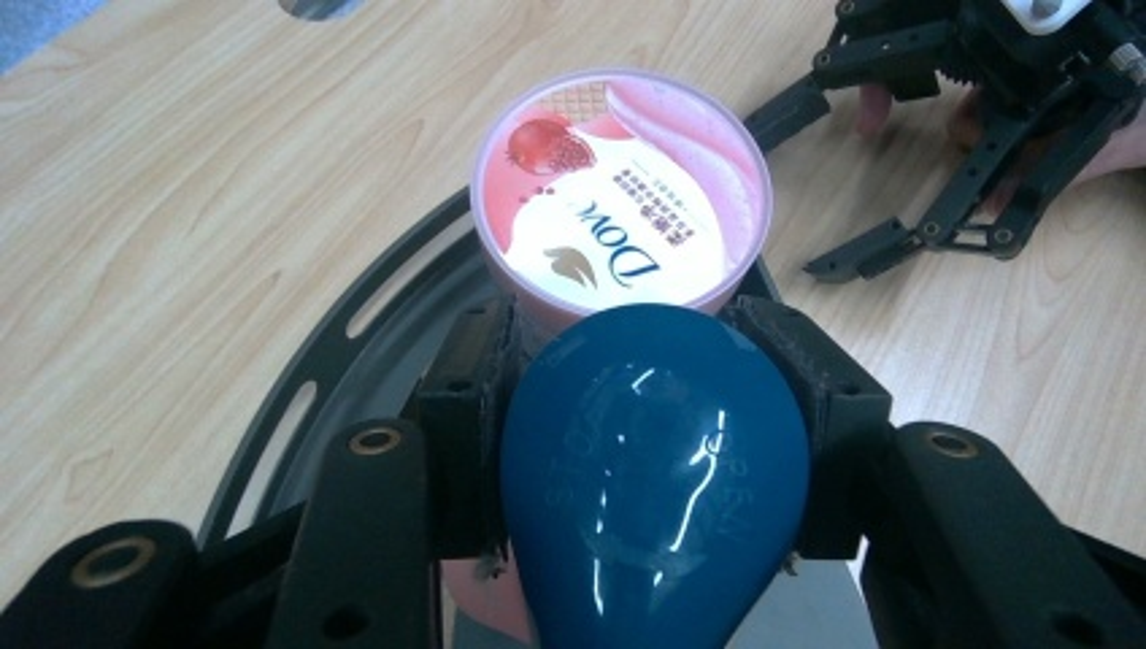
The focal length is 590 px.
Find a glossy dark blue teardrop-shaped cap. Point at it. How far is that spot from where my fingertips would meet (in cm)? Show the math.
Where the fingertips would meet: pixel (623, 364), depth: about 11.4 cm
Glossy dark blue teardrop-shaped cap: pixel (655, 444), depth: about 7.2 cm
Ahead = object depth - fingertip depth = 7.2 - 11.4 = -4.2 cm
Right of the fingertips: about 0.1 cm
Down from the fingertips: about 0.7 cm
Distance = sqrt(ahead^2 + right^2 + down^2) = sqrt((-4.2)^2 + 0.1^2 + 0.7^2) = 4.3 cm
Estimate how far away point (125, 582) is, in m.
0.052
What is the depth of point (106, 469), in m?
0.220
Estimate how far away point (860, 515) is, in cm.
7.9
